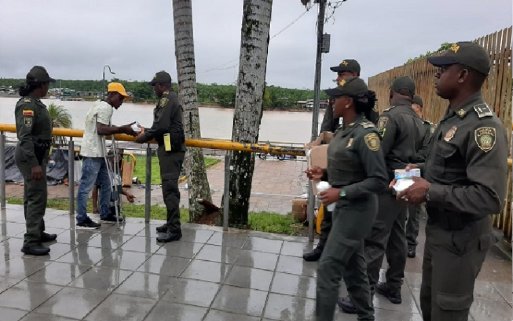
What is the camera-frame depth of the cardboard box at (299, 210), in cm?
674.6
